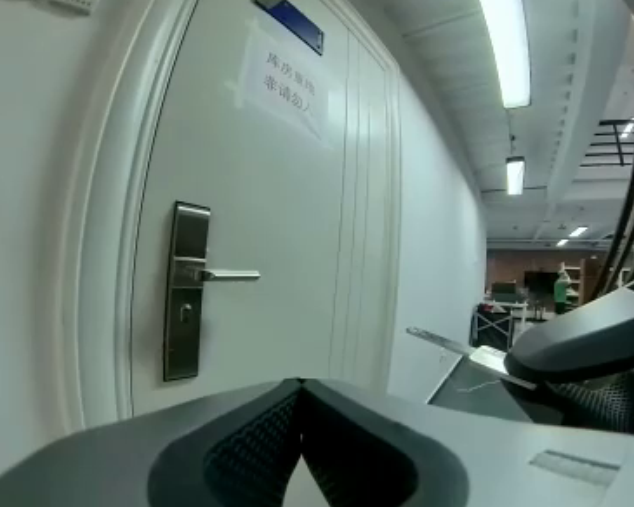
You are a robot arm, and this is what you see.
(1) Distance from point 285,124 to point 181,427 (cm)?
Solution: 65.9 centimetres.
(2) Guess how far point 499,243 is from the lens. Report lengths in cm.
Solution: 411.0 centimetres.
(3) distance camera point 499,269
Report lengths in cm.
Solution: 407.7 centimetres.
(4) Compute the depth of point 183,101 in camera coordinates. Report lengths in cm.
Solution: 41.0 centimetres.
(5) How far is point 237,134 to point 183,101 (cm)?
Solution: 12.8 centimetres.
